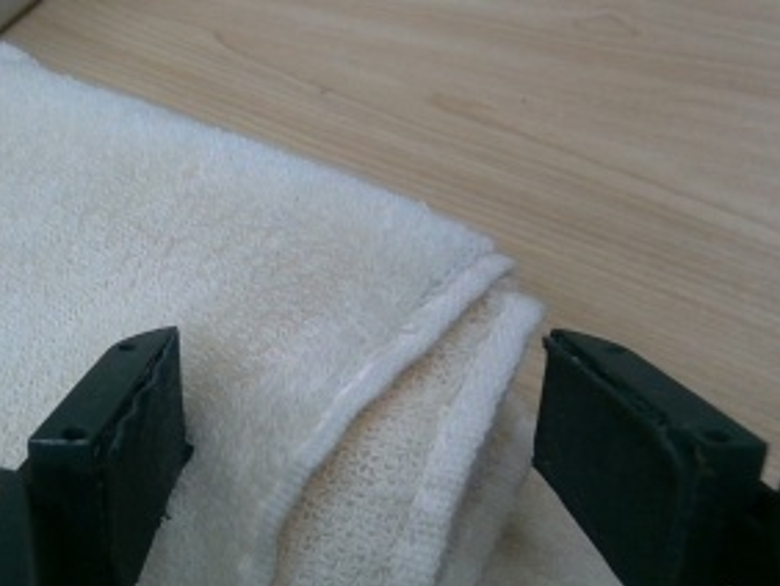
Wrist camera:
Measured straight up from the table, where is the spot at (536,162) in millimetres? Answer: 0
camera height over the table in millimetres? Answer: 132
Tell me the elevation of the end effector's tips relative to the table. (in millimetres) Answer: 32
